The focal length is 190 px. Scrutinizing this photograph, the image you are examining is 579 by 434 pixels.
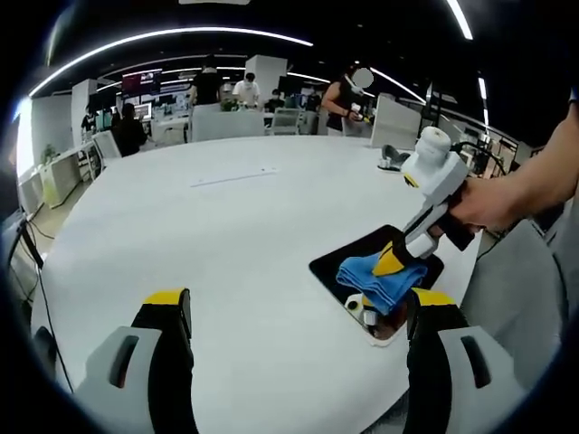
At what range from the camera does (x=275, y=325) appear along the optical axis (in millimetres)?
197

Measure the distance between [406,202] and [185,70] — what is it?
5.923m

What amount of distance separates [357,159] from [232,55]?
4.949 meters

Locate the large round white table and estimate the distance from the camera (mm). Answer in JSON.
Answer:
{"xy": [217, 217], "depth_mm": 375}

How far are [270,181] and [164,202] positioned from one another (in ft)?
1.009

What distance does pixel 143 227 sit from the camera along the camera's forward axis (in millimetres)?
315

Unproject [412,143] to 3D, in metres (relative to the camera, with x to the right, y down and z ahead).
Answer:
(1.072, -0.655, 1.455)

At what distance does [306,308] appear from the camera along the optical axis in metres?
0.222

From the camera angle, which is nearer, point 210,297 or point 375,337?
point 375,337

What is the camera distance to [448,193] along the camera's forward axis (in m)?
0.165

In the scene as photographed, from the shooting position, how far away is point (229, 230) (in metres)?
0.344

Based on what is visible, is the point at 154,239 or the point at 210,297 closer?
the point at 210,297

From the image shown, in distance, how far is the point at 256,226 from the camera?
14.24 inches

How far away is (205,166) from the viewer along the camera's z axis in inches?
24.78

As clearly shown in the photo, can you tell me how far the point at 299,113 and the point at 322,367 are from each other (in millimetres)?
3420

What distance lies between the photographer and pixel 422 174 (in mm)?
186

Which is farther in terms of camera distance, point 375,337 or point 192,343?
point 375,337

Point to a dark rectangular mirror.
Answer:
[373,262]

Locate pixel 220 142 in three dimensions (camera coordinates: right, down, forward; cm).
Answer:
(-45.2, -42.2, 101.0)
